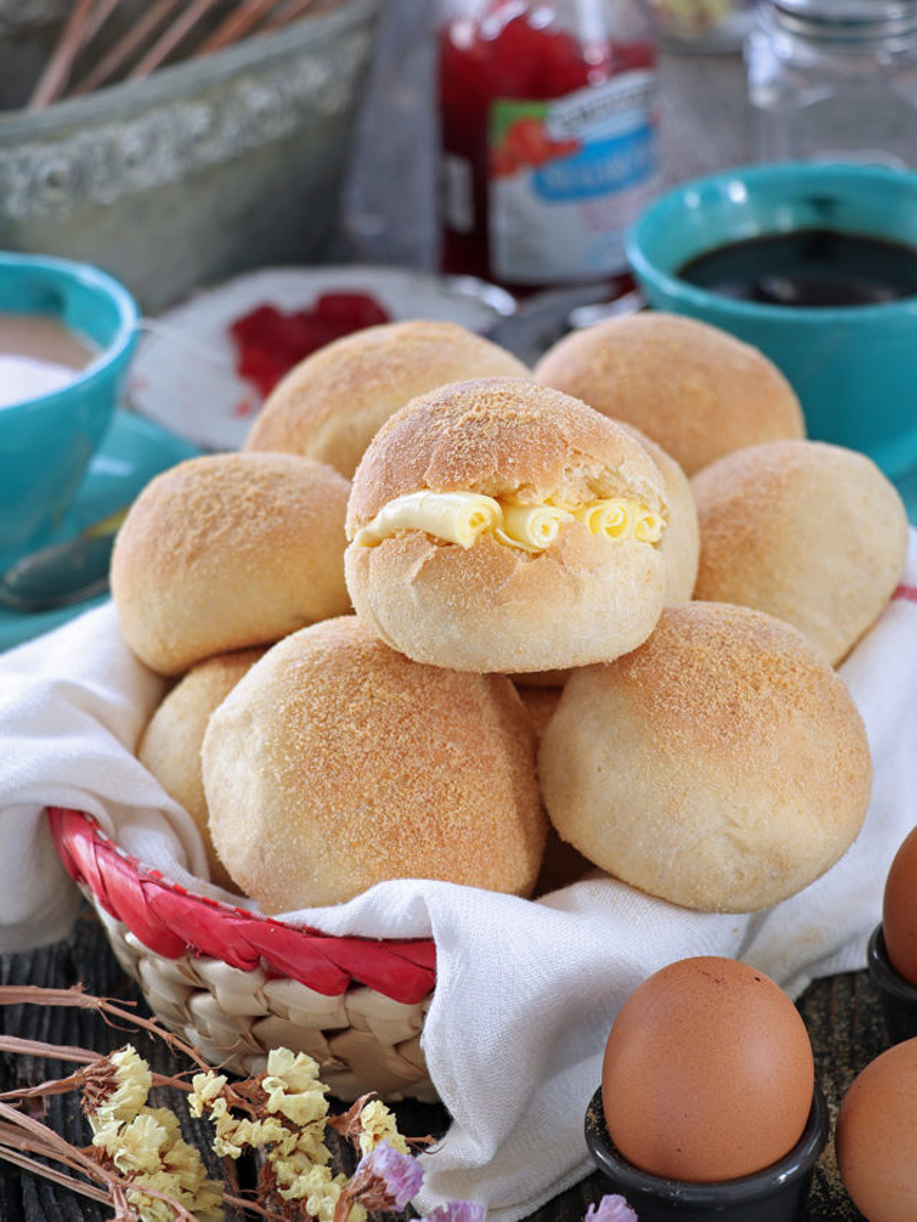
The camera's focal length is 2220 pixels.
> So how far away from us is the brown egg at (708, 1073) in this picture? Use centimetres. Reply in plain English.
Roughly 45.3 cm from the viewpoint.
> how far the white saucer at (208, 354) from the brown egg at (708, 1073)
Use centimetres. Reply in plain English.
Looks like 48.3 cm.
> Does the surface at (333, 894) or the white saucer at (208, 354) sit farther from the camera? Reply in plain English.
The more distant is the white saucer at (208, 354).
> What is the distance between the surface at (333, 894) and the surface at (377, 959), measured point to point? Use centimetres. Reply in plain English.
~2.4 cm
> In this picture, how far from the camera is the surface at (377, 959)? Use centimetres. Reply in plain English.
Depth: 47.9 cm.
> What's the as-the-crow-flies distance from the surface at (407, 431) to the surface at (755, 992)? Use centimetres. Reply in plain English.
About 14.4 cm.
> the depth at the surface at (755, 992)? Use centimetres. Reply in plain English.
Maybe 46.5 cm.
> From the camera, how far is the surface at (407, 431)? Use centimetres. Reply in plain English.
Depth: 49.8 cm.
